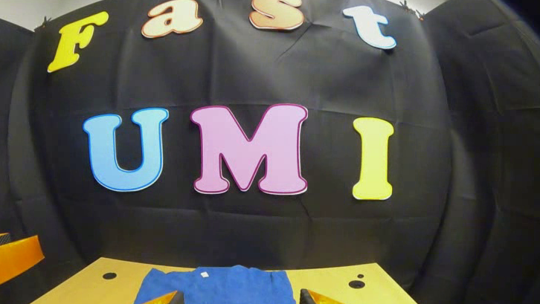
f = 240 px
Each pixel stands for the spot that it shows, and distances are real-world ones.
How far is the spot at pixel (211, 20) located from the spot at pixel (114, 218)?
roughly 36.7 in

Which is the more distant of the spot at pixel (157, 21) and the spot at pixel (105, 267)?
the spot at pixel (157, 21)

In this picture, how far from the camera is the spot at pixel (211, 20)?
roughly 30.4 in

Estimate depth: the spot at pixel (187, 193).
roughly 28.6 in

